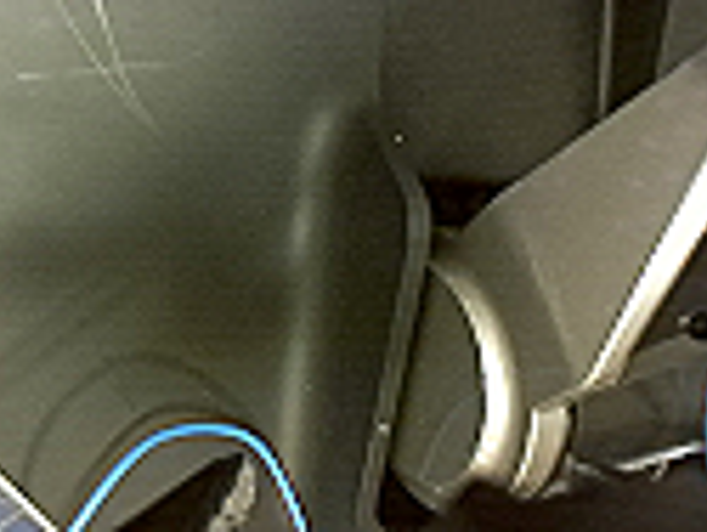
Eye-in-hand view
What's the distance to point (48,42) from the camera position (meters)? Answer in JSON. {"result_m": 0.169}
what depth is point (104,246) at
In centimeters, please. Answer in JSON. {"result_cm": 19.4}
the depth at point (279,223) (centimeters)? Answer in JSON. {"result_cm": 22.9}
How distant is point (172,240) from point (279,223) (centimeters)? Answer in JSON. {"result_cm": 4.9}
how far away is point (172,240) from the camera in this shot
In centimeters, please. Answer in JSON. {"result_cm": 20.7}
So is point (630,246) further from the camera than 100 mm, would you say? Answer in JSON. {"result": true}
